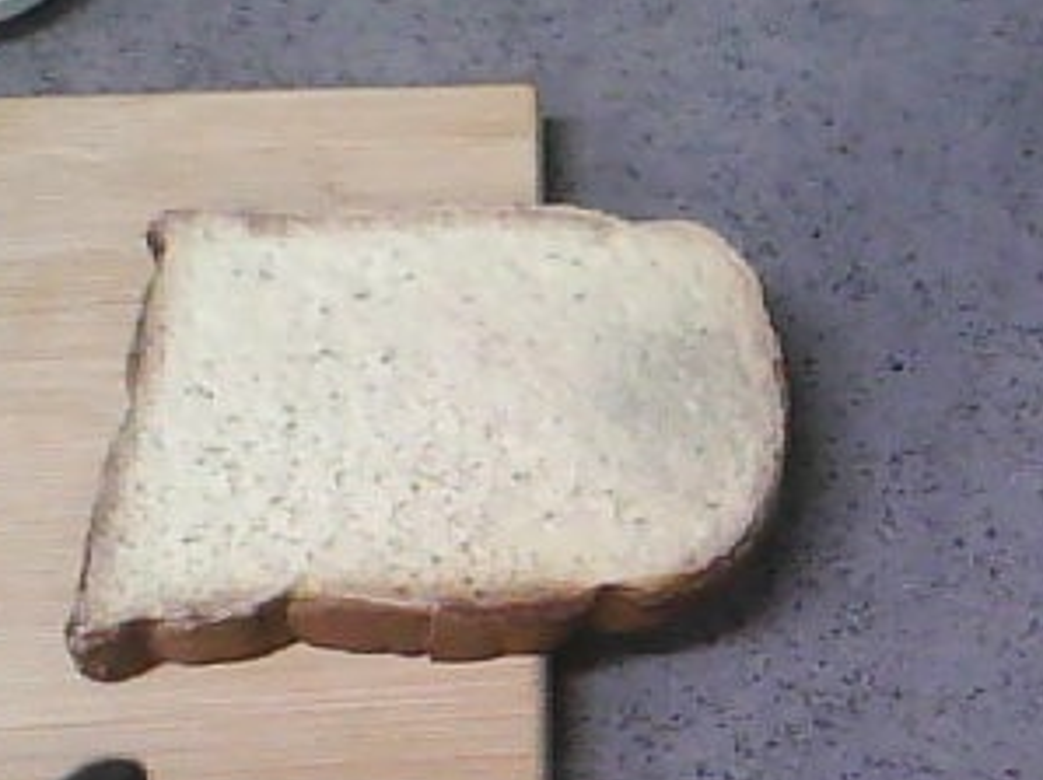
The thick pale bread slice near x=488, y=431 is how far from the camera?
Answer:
Roughly 13.9 in
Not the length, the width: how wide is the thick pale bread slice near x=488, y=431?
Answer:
Roughly 5.3 in
